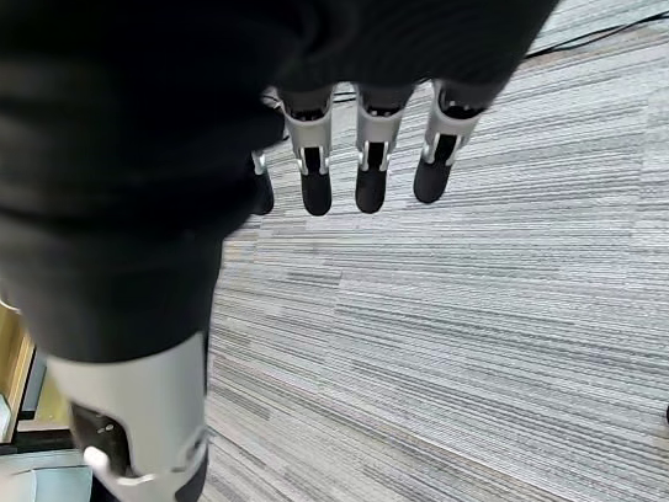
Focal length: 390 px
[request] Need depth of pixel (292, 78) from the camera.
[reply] approximately 7.4cm
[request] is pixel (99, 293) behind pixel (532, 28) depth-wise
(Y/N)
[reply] N
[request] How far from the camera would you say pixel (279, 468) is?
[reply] approximately 81.6cm
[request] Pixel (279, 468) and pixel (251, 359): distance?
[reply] approximately 27.3cm
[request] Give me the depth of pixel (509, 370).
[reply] approximately 59.2cm
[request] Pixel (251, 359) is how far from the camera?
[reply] approximately 97.6cm
